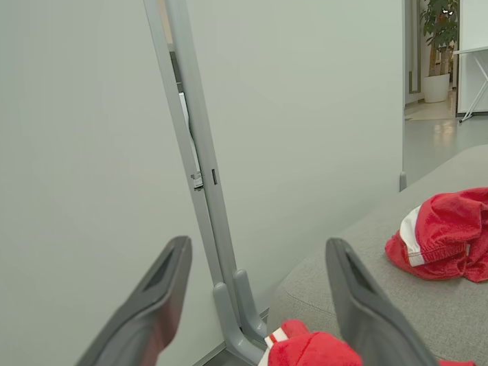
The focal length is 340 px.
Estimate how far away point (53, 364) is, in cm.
56.4
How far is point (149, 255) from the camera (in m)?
0.660
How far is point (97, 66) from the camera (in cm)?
53.7
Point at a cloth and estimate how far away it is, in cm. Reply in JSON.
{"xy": [457, 234], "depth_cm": 41.7}
